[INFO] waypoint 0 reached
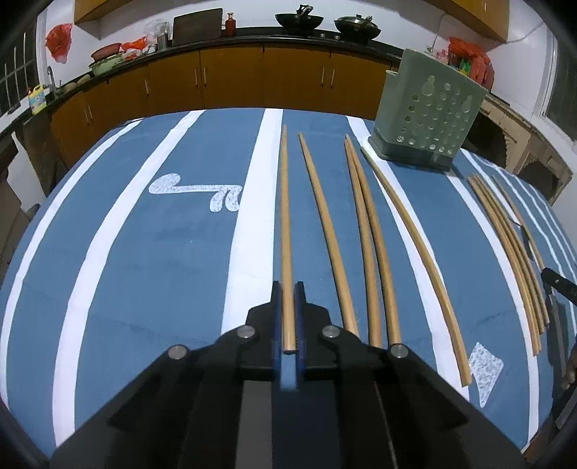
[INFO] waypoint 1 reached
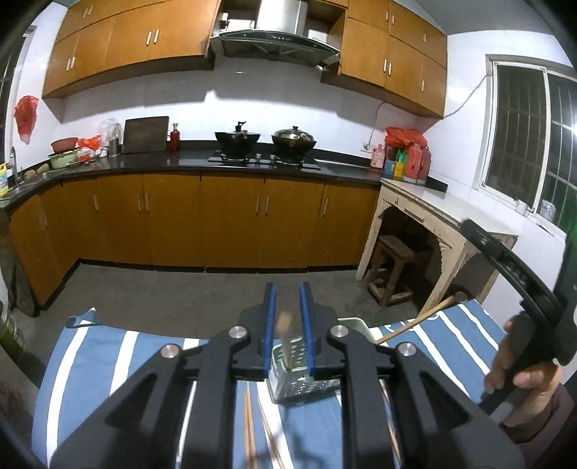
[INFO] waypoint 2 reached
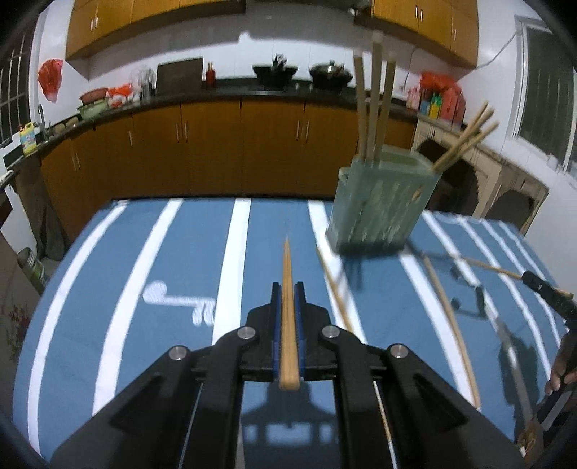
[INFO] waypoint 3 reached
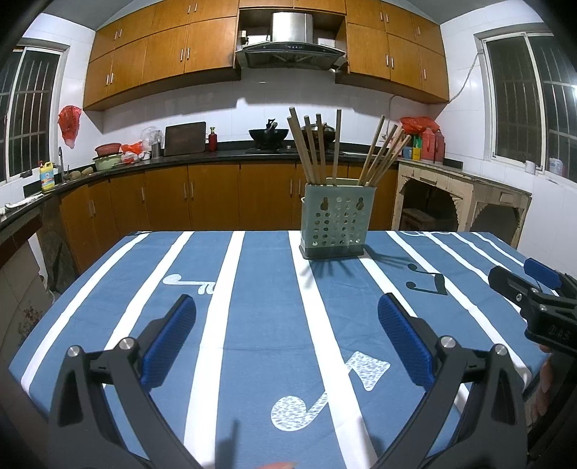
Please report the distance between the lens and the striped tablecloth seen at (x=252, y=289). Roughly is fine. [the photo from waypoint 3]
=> Approx. 13 inches
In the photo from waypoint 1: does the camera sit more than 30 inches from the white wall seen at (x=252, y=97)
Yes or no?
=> Yes
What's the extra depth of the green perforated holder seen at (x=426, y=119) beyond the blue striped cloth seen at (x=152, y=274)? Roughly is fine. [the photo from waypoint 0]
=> Approx. 3 inches
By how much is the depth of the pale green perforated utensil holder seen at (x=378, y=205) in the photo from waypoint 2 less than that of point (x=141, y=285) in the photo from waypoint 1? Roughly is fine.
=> 38 inches
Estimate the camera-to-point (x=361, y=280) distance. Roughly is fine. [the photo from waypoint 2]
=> Approx. 11 inches
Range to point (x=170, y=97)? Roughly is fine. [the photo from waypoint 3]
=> Approx. 64 inches
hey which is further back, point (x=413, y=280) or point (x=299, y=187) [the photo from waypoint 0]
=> Point (x=299, y=187)
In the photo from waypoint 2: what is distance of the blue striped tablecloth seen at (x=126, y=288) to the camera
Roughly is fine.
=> Approx. 9 inches
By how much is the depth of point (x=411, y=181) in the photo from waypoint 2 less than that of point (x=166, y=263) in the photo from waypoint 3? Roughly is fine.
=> 6 inches
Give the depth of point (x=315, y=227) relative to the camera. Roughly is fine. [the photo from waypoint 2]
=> Approx. 14 inches
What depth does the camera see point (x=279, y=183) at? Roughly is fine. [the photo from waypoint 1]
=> Approx. 51 inches
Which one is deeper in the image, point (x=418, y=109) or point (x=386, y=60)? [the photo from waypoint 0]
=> Point (x=386, y=60)
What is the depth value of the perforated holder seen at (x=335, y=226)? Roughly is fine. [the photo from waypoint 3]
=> Approx. 16 inches
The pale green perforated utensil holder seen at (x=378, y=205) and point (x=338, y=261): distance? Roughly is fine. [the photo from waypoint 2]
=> Approx. 4 inches
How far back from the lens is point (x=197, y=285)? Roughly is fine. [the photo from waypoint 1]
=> Approx. 54 inches
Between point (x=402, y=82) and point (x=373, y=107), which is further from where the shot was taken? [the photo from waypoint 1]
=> Point (x=373, y=107)
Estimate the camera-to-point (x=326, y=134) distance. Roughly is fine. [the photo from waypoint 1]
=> Approx. 69 inches
